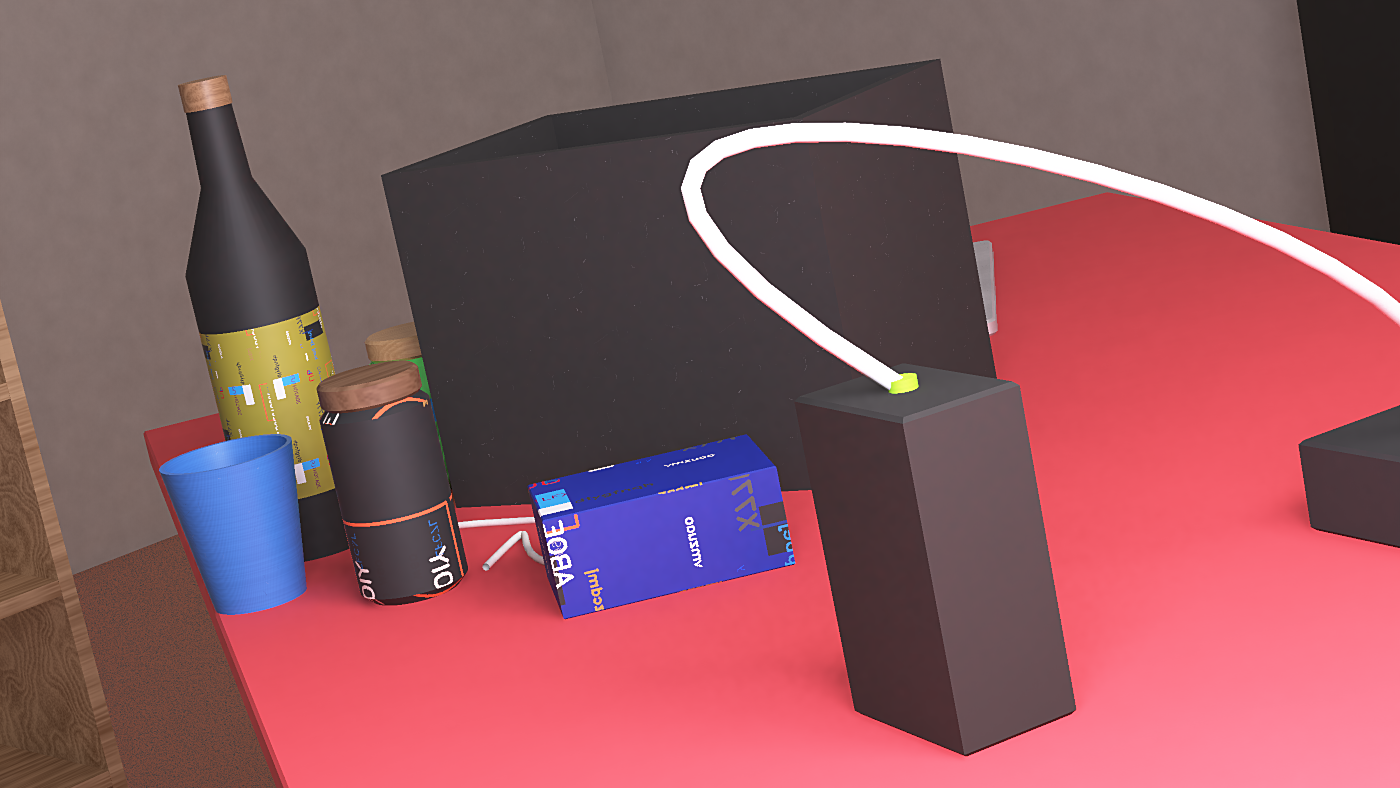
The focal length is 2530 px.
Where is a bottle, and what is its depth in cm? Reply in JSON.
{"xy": [258, 312], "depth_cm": 153.9}
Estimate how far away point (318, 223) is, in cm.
563.3
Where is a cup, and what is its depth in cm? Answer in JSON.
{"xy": [241, 520], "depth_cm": 146.2}
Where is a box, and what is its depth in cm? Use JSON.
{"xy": [661, 525], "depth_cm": 134.0}
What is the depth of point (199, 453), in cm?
151.8
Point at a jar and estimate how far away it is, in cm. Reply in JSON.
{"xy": [391, 483], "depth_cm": 141.1}
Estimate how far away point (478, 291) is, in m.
1.574
